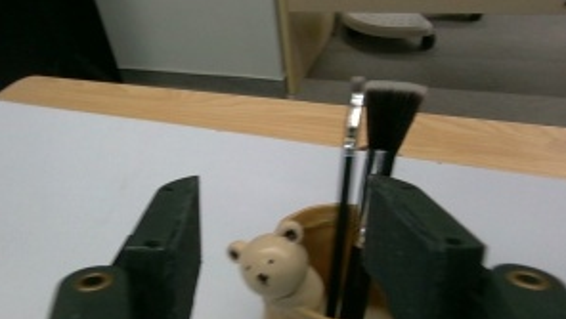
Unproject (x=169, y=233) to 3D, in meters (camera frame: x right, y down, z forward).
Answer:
(-0.021, 0.014, 0.074)

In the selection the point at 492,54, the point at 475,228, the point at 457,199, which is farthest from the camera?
the point at 492,54

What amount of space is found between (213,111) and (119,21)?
1433mm

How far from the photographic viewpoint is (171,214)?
8.2cm

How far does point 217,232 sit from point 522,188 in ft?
0.728

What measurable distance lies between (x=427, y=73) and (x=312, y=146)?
1.437 meters

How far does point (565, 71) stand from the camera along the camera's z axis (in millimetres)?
1579

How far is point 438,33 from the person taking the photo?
192.2 centimetres

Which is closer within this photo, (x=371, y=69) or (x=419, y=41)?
(x=371, y=69)

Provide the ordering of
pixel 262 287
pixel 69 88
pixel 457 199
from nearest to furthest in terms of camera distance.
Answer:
pixel 262 287
pixel 457 199
pixel 69 88

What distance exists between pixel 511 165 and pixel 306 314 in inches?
10.61

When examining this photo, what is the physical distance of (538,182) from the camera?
31.1 cm

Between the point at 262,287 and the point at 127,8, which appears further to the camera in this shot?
the point at 127,8

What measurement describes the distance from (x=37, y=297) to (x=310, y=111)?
306 mm

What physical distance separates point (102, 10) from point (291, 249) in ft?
5.890

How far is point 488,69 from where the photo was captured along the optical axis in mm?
1644

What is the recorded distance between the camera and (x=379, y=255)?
92mm

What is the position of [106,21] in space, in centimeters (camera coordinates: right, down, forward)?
(-73.3, -57.0, 169.5)

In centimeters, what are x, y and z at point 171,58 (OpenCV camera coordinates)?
(-46.3, -41.7, 170.7)

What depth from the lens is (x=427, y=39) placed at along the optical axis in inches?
70.56

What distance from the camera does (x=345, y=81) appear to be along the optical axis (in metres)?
1.697

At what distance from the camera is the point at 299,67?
166.3 cm

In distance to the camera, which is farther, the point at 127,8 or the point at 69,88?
the point at 127,8
